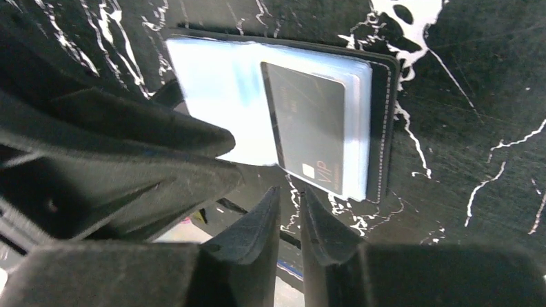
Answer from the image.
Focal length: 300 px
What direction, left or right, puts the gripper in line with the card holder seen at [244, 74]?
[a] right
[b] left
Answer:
[b] left
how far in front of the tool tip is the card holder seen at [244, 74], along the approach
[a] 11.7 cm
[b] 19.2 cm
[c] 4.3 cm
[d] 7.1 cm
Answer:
[d] 7.1 cm
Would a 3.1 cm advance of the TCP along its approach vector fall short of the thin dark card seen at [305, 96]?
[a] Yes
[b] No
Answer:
[a] Yes
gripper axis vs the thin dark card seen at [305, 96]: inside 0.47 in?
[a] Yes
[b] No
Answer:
[b] No
